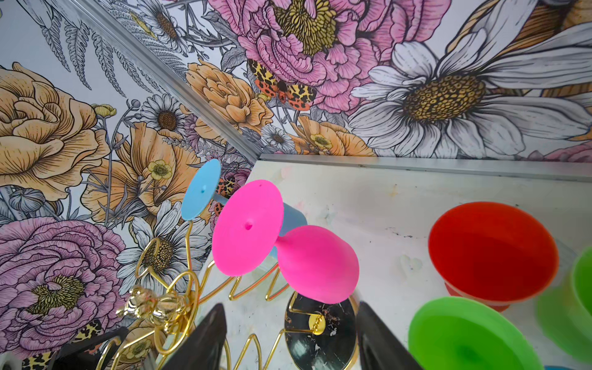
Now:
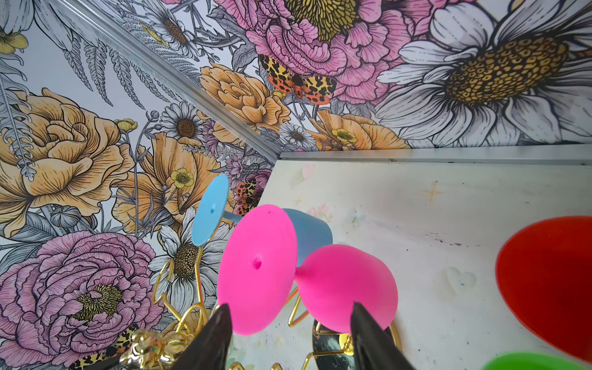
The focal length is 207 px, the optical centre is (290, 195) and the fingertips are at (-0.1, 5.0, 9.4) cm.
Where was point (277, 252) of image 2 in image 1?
[266, 217]
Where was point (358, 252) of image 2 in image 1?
[331, 233]
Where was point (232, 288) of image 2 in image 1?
[225, 244]
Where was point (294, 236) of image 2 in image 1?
[281, 206]
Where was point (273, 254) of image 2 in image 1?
[263, 219]
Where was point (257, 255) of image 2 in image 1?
[248, 220]
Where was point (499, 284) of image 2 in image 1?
[431, 257]
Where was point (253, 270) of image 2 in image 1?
[244, 230]
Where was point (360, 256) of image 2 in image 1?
[332, 237]
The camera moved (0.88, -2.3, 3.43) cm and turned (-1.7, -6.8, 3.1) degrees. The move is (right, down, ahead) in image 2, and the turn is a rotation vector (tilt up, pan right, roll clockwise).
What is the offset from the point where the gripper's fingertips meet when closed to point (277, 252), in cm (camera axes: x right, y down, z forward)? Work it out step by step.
In image 1: (266, 217)
Lens distortion: small
Without the rotation = (266, 217) rotated by (1.7, 6.8, -3.1) degrees = (292, 211)
Shift in y = 211 - 252 = -41 px
Pixels from centre = 211 - 195 = 16 px
Depth = (focal length × move down - pixels from centre × move ahead) / shift = (207 × (-2.3) - 16 × 3.43) / (-41) = (-476.1 - 54.88) / (-41) = -530.98 / (-41) = 13.0 cm
Right of the camera ≈ -0.8 cm
Down from the camera ≈ 3.4 cm
From the fingertips = (right, down, depth) - fingertips = (-0.8, 3.4, 13.0) - (-0.1, 5.0, 9.4) = (-0.7, -1.6, 3.6) cm
Would closing now pinch that exact spot? no
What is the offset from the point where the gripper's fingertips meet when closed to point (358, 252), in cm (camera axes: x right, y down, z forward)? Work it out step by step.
In image 1: (331, 233)
Lens distortion: small
Without the rotation = (331, 233) rotated by (1.7, 6.8, -3.1) degrees = (359, 225)
Shift in y = 225 - 252 = -27 px
Pixels from centre = 225 - 195 = 30 px
Depth = (focal length × move down - pixels from centre × move ahead) / shift = (207 × (-2.3) - 30 × 3.43) / (-27) = (-476.1 - 102.9) / (-27) = -579 / (-27) = 21.4 cm
Right of the camera ≈ 7.1 cm
Down from the camera ≈ 5.5 cm
From the fingertips = (right, down, depth) - fingertips = (7.1, 5.5, 21.4) - (-0.1, 5.0, 9.4) = (7.2, 0.5, 12.0) cm
Would closing now pinch that exact spot? no
